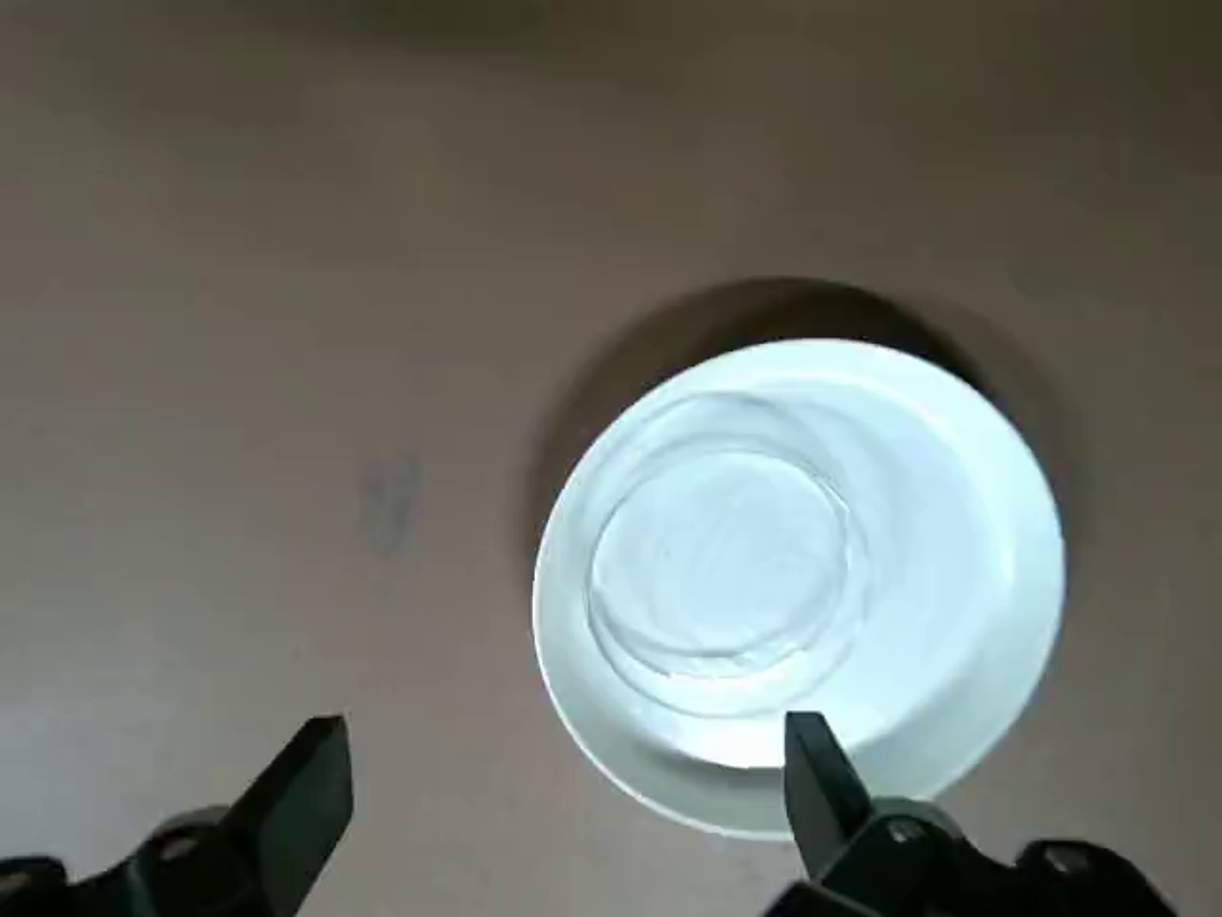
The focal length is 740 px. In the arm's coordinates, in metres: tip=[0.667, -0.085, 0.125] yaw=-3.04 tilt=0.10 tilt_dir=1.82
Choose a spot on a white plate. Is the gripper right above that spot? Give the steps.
White plate: pixel (812, 526)
Spot straight below the gripper: (585, 551)
Error right in the image ≈ 0.082 m
Error up in the image ≈ 0.006 m
Image right, in the arm's axes = (cos(yaw), sin(yaw)) = (cos(-3.04), sin(-3.04)) = (-0.995, -0.101)
Image up, in the arm's axes = (-sin(yaw), cos(yaw)) = (0.101, -0.995)
Move = error right · image right + error up · image up = 0.082 · (-0.995, -0.101) + 0.006 · (0.101, -0.995) = (-0.081, -0.014) m
Target = tip + move = (0.667, -0.085) + (-0.081, -0.014) = (0.586, -0.099) m
Distance to move = √((-0.081)² + (-0.014)²) = 0.082 m
Lined up (within 0.02 m)? 0.082 ≥ 0.02, so no
